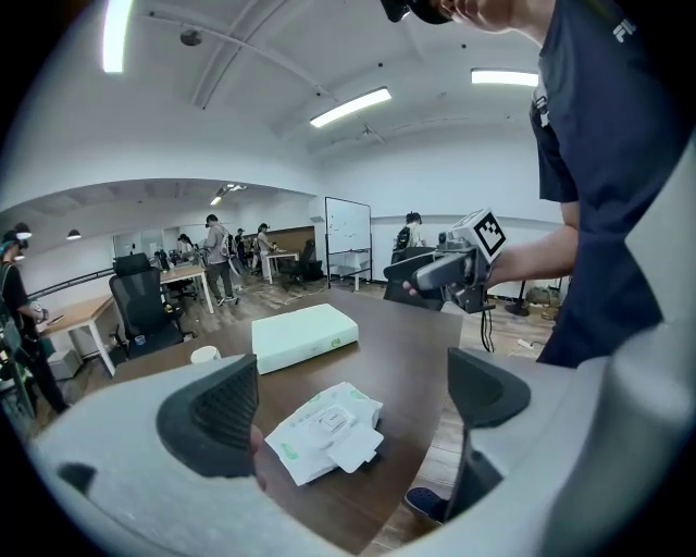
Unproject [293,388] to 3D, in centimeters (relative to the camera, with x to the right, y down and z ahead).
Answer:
(-15.2, 28.4, 35.0)

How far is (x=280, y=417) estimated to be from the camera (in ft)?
0.887

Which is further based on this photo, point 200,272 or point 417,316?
point 200,272

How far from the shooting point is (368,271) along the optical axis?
379.0cm

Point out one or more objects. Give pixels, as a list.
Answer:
- pack (322, 428)

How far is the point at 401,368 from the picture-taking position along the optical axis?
16.45 inches

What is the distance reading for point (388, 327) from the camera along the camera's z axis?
0.631 metres

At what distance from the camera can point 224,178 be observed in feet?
6.700

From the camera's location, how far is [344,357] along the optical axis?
1.550 feet

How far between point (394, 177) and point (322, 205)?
183.5 cm

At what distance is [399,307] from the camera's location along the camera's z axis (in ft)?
2.677

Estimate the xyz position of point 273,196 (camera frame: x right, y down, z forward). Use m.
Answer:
(-2.498, -2.480, 4.526)

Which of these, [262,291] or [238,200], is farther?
[238,200]

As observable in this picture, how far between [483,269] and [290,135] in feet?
13.468

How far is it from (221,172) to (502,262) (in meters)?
3.403

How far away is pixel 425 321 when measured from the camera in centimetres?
65.9

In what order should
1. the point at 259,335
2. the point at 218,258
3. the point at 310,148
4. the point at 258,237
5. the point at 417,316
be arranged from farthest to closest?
the point at 258,237, the point at 310,148, the point at 218,258, the point at 417,316, the point at 259,335

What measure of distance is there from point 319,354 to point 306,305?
1.403 feet
